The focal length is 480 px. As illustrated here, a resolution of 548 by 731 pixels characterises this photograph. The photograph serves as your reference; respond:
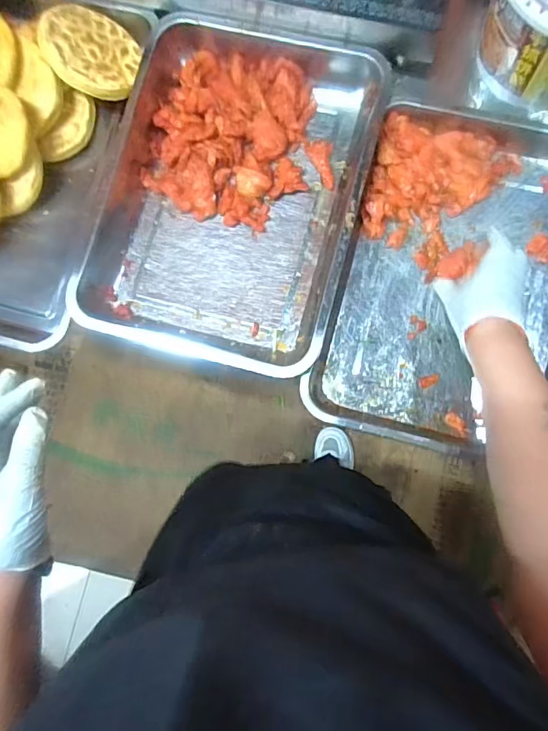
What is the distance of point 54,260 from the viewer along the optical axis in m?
0.674

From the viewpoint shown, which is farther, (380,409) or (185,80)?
(185,80)

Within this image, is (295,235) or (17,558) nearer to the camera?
(17,558)

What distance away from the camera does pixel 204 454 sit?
138.8cm

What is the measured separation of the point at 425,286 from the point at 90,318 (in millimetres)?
401

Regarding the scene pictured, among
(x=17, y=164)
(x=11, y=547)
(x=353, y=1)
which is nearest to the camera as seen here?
(x=11, y=547)

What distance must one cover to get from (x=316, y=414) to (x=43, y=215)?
1.470 feet

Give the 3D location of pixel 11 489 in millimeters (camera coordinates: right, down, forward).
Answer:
(-190, 91, 356)

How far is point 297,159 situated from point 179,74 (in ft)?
0.614

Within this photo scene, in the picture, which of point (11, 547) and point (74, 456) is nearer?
point (11, 547)

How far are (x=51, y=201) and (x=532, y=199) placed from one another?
0.608 m

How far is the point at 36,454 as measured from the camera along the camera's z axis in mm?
373

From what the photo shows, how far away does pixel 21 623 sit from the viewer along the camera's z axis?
0.360 meters

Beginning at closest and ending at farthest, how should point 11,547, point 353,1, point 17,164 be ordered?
point 11,547
point 353,1
point 17,164

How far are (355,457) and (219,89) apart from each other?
0.979 metres

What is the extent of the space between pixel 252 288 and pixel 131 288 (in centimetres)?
15.2

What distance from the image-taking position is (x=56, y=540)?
1434 millimetres

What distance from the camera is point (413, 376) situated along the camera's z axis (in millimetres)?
557

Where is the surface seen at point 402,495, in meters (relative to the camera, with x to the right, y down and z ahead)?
(0.364, 0.365, 1.317)

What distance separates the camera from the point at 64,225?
2.195 ft

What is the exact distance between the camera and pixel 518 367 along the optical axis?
1.388 ft

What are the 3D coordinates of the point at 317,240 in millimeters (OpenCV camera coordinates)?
(55, -152, 591)

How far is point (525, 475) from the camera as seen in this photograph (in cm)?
37.0
